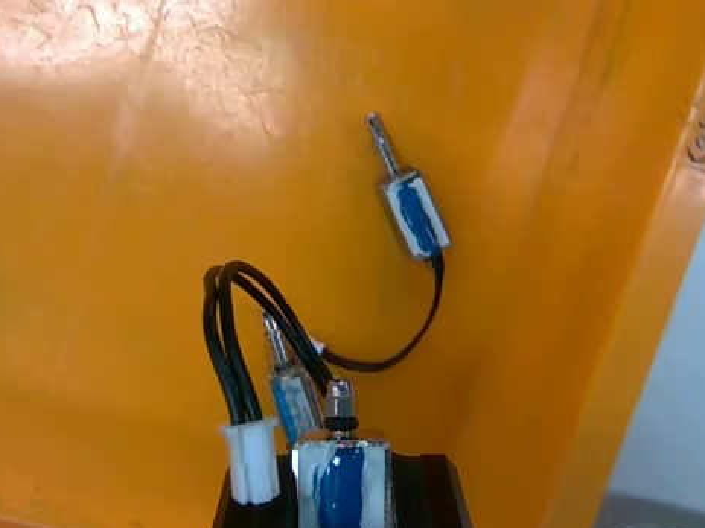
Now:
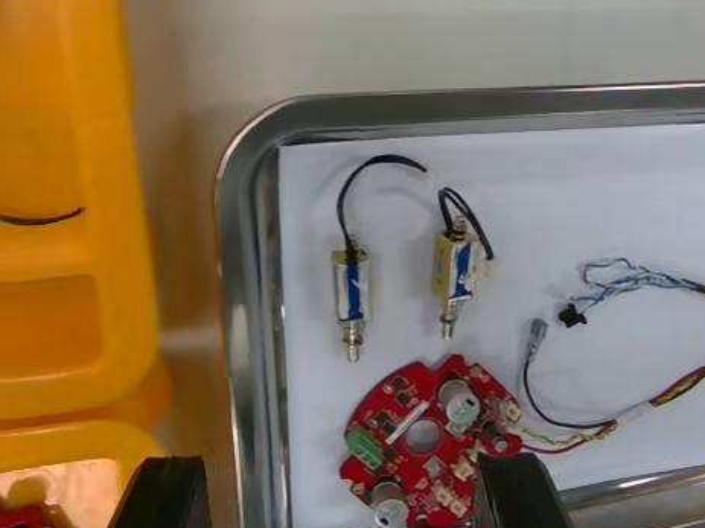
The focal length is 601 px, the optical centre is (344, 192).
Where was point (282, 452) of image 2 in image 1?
out of view
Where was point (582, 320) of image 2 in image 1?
out of view
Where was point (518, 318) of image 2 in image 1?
out of view
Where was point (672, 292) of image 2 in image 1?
out of view
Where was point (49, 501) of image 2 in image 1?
out of view
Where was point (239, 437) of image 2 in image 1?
out of view
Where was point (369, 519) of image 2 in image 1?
out of view
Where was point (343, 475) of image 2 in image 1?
out of view
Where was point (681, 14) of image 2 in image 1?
out of view
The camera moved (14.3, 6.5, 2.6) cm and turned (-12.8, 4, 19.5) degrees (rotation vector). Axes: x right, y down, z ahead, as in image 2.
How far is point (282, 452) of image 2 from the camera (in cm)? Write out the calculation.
Same point in image 1: out of view, so can't triangulate
Depth ≈ 28.9 cm
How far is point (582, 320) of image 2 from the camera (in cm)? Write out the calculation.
Same point in image 1: out of view, so can't triangulate
Depth ≈ 30.4 cm
